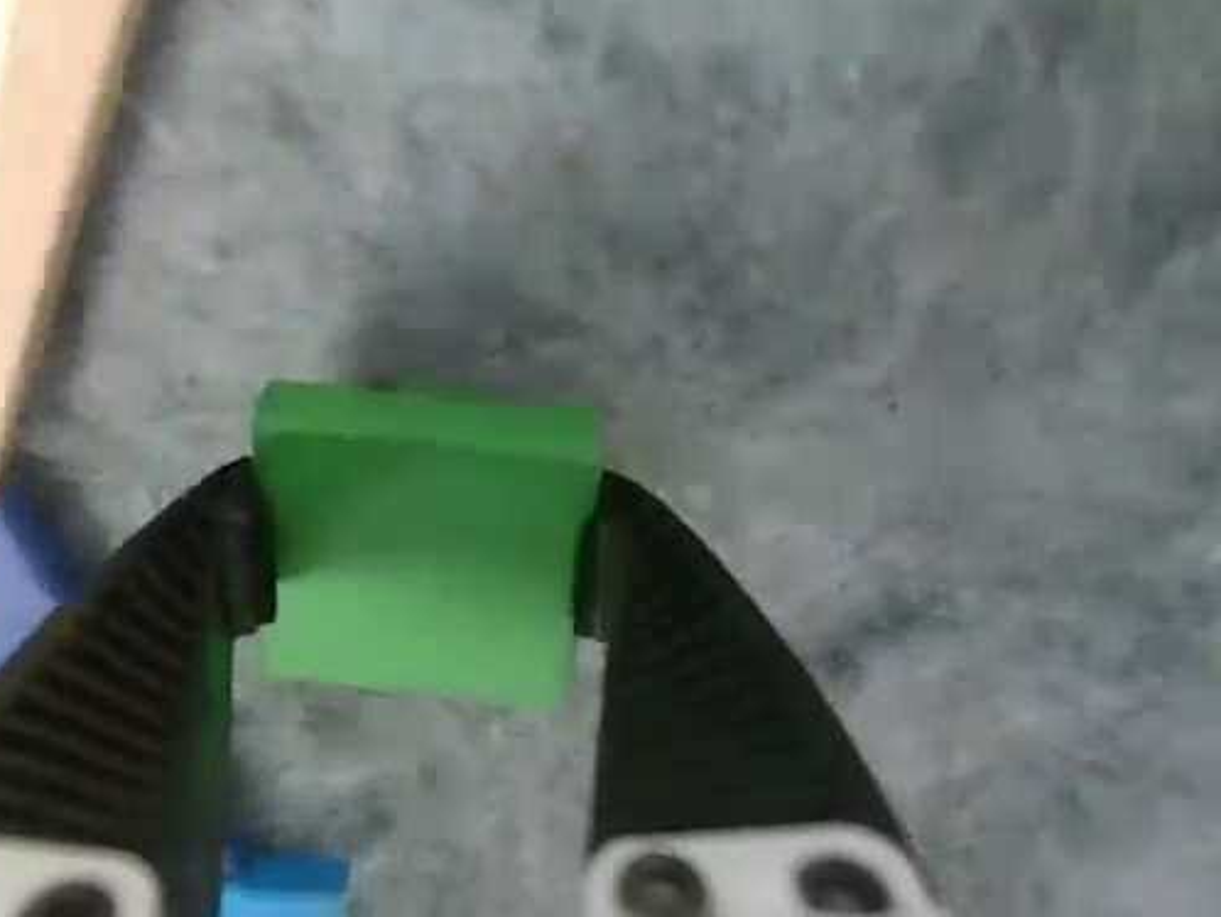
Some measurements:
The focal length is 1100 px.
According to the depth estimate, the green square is twelve centimetres from the camera.
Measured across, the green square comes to three centimetres.
